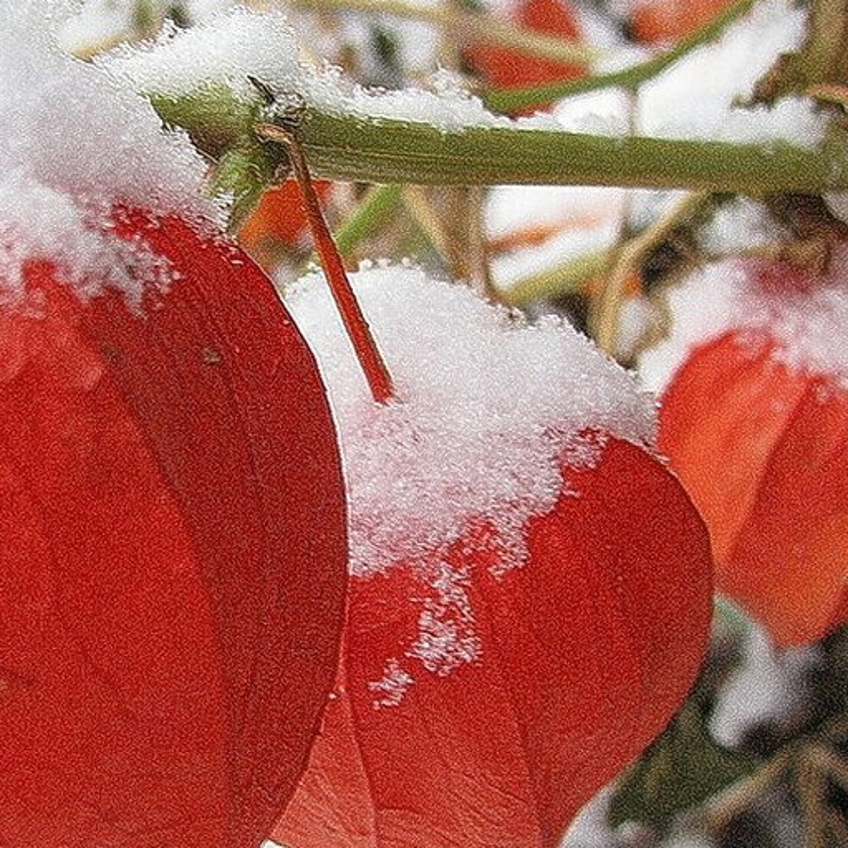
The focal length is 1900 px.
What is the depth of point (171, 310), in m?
0.123
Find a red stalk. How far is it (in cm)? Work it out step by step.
Position in the image: (335, 270)
Edge pixels: (275, 125), (385, 404)
Apparent size = sqrt((385 - 275)**2 + (404 - 125)**2) = 300 px
Real size ~ 2.3 cm
Distance from the camera = focal length * real size / apparent size = 1900 * 2.3 / 300 = 14.6 cm
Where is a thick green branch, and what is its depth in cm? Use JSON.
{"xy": [539, 153], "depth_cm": 16.1}
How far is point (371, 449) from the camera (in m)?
0.154
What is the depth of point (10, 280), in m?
0.119
